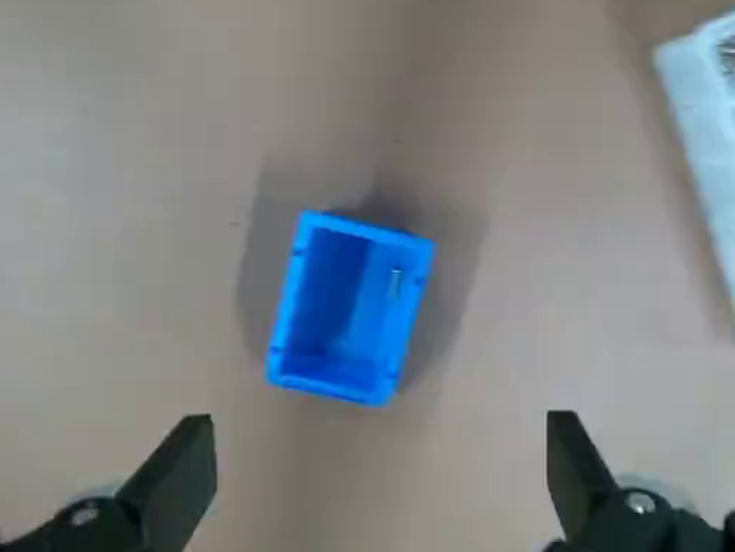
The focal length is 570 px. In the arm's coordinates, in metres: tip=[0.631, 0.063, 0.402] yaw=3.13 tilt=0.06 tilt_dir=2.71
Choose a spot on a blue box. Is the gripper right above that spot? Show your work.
Blue box: at (347, 310)
Going straight down, the gripper lands at: (386, 230)
Error right in the picture ≈ -0.040 m
Error up in the picture ≈ -0.090 m
Picture right, in the arm's axes = (cos(yaw), sin(yaw)) = (cos(3.13), sin(3.13)) = (-1.000, 0.012)
Picture up, in the arm's axes = (-sin(yaw), cos(yaw)) = (-0.012, -1.000)
Move = error right × picture right + error up × picture up = -0.040 × (-1.000, 0.012) + (-0.090) × (-0.012, -1.000) = (0.041, 0.090) m
Target = tip + move = (0.631, 0.063) + (0.041, 0.090) = (0.672, 0.153) m
Distance to move = √(0.041² + 0.090²) = 0.099 m
Lined up (within 0.02 m)? 0.099 ≥ 0.02, so no
